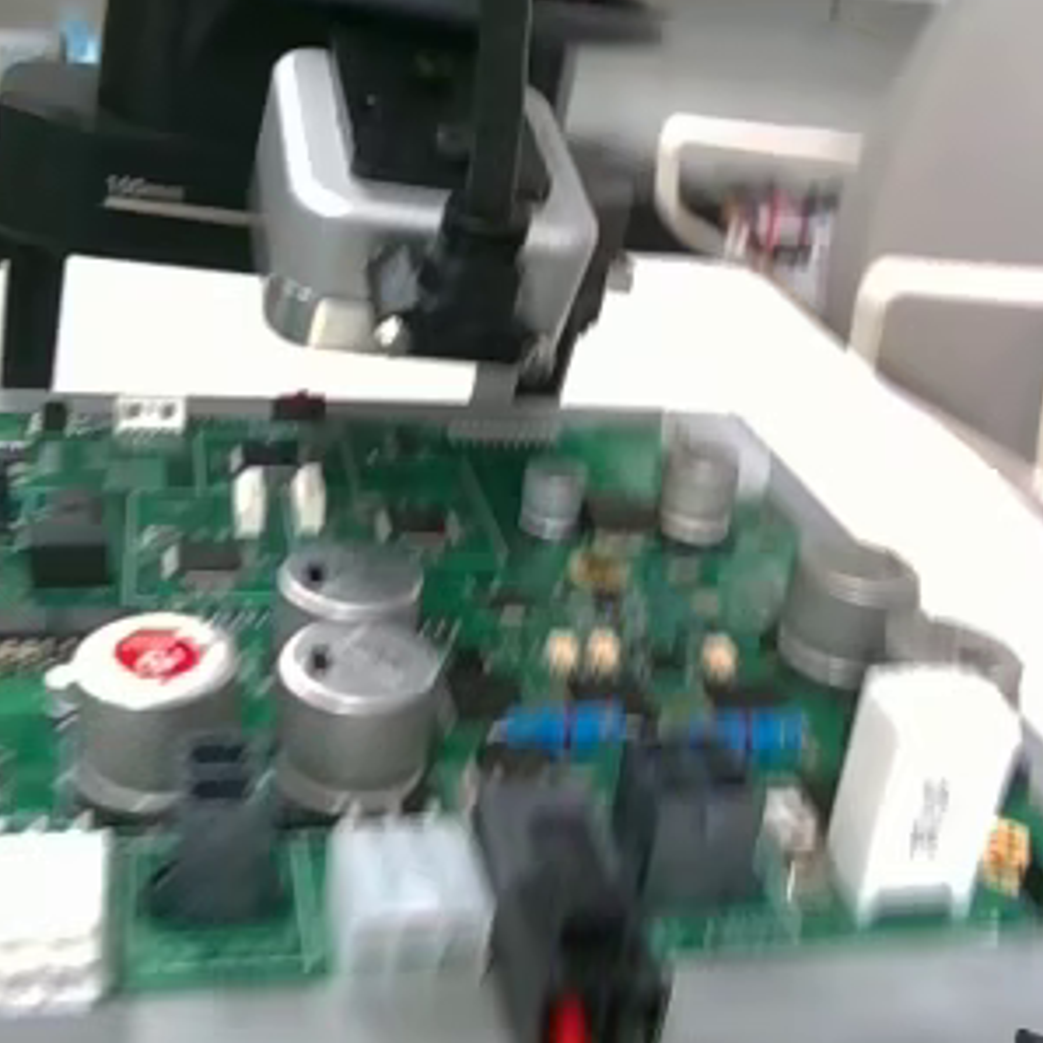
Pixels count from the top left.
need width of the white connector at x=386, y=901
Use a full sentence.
The width across the white connector at x=386, y=901 works out to 0.016 m.
